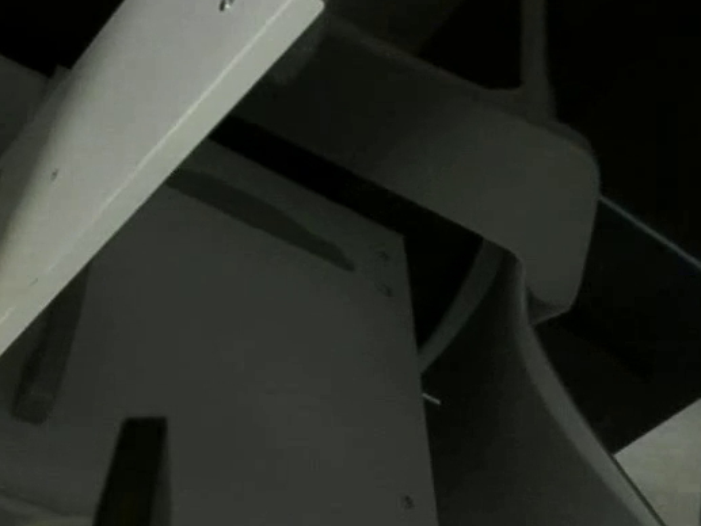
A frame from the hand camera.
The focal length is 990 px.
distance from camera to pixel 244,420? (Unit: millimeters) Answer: 449 millimeters.
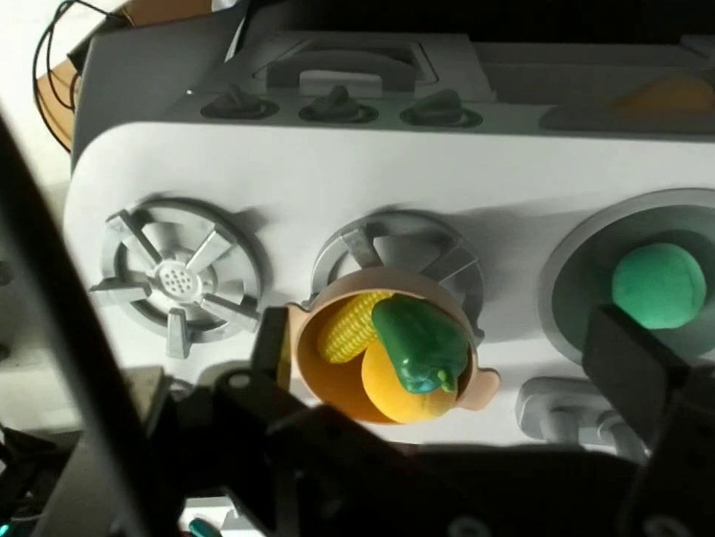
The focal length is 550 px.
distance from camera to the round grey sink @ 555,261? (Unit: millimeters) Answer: 395 millimeters.
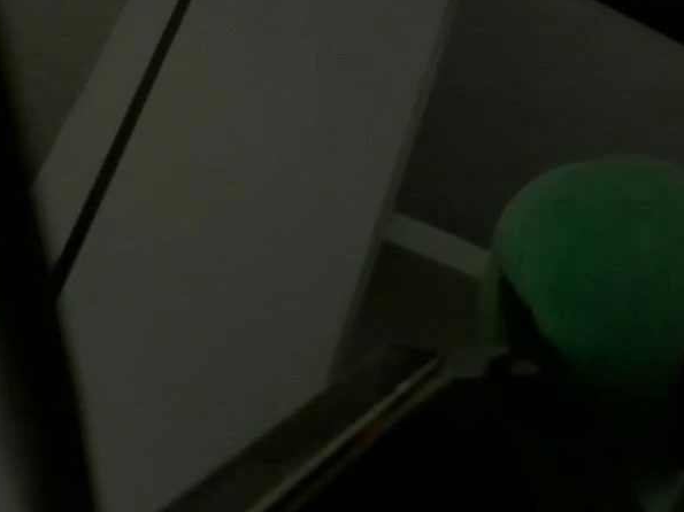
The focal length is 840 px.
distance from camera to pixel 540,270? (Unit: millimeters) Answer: 135 millimeters.
